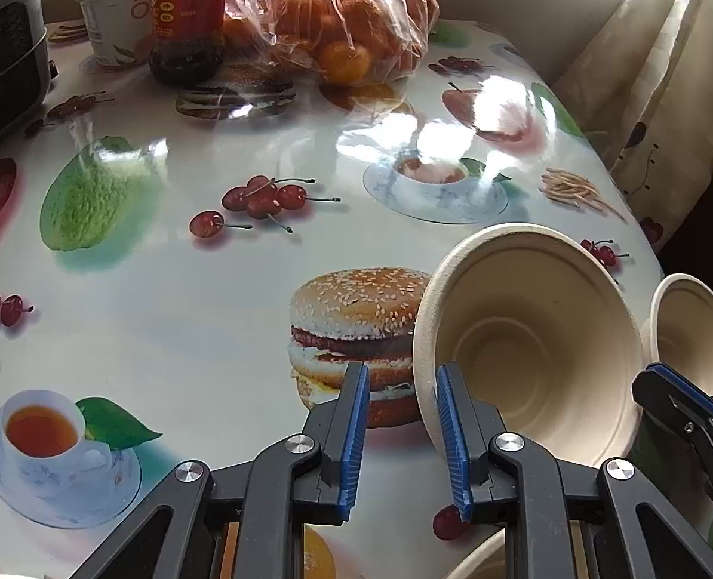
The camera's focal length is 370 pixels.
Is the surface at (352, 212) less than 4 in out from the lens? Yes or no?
no
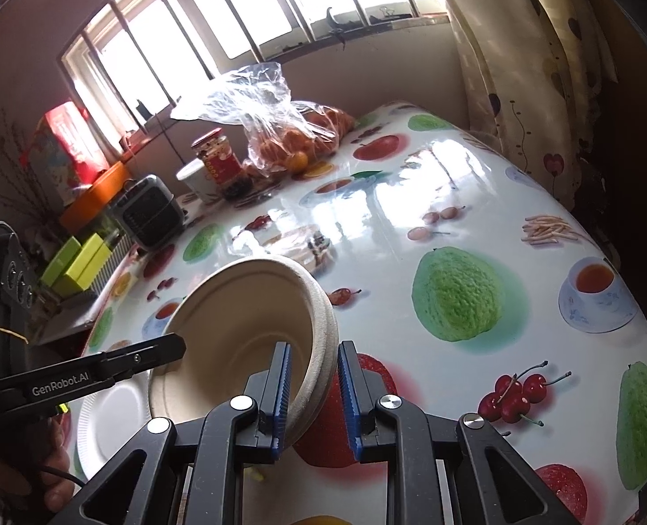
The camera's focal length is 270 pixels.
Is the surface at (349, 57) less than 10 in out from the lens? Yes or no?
no
